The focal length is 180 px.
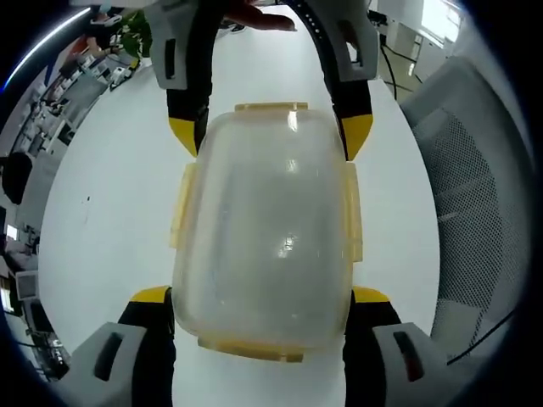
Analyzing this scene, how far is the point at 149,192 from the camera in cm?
21.1

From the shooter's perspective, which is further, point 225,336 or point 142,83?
point 142,83

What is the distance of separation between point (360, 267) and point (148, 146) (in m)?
0.35

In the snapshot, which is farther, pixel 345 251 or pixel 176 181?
pixel 176 181

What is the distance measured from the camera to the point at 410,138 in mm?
190

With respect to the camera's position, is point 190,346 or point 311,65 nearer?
point 190,346

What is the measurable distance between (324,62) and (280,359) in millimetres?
169

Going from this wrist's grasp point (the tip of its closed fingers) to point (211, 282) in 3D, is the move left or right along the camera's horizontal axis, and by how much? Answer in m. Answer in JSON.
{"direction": "left", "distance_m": 0.035}

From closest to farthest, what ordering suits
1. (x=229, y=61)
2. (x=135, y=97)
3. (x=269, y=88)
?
(x=269, y=88) < (x=229, y=61) < (x=135, y=97)

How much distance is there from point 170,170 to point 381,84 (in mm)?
402

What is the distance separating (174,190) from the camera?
8.05 inches

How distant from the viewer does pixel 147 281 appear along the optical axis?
0.17 meters

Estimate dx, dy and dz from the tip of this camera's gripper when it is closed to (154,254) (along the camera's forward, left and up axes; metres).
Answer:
(0.055, 0.133, -0.009)

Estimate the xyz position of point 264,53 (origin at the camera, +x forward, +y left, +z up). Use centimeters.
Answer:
(30.9, 0.8, 35.5)

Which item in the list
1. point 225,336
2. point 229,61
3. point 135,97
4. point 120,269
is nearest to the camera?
point 225,336

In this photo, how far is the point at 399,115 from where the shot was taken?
20.7 centimetres

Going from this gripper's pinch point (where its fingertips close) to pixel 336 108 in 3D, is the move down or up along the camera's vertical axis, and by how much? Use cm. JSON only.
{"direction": "up", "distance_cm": 10.5}

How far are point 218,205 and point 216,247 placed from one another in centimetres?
3.0

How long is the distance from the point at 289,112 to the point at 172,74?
3.87 inches

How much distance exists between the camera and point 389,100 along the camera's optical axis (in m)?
0.22

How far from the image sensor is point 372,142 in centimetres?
19.4

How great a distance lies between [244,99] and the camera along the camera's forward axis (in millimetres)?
246

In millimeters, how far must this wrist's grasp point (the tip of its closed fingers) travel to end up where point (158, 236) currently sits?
145

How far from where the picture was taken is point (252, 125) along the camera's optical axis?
0.14 metres

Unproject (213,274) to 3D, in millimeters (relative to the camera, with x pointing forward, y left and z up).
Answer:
(111, 37, -46)

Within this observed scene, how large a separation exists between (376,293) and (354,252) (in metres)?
0.03

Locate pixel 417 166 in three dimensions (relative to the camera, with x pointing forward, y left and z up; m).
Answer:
(0.175, -0.202, 0.052)
